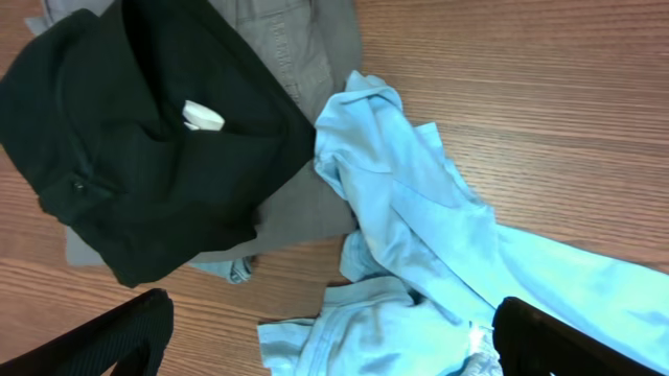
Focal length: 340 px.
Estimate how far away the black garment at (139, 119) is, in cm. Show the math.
Physical size ≈ 20.2 cm
Opposite edges: (61, 22), (238, 243)
Size in the image = √((238 - 61)² + (243 - 22)²) = 283 px
Distance from the camera = focal length × physical size / size in the image = 340 × 20.2 / 283 = 24.3 cm
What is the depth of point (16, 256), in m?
0.39
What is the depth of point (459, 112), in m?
0.32
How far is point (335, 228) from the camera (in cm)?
30.5
